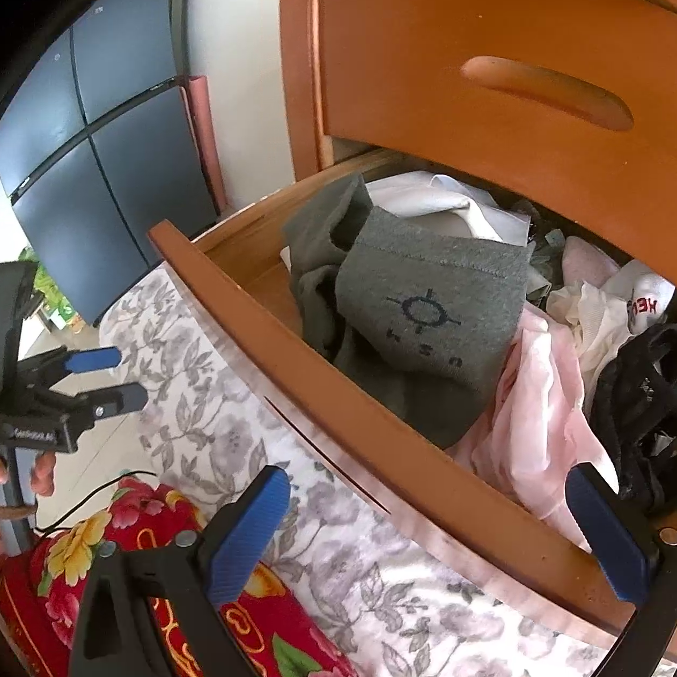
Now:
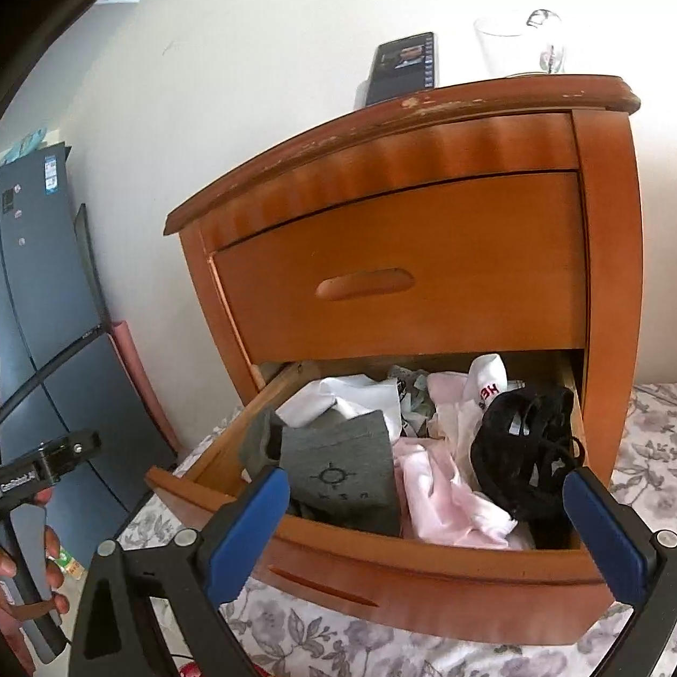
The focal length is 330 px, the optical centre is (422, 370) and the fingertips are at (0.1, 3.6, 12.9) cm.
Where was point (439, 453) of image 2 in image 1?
[561, 347]
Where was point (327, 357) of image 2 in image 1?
[435, 158]
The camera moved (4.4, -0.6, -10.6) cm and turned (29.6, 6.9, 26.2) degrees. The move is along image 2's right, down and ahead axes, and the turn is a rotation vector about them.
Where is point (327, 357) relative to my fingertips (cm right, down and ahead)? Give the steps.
In image 1: (435, 158)
Lens distortion: too large to triangulate
Depth by eye ≈ 33.9 cm
Right of the camera ≈ -10.0 cm
Down from the camera ≈ -1.4 cm
Offset = (right, down, depth) − fingertips = (-10.0, -1.4, 33.9) − (0.1, 3.6, 12.9) = (-10.1, -5.0, 21.0) cm
Between the fingers? no
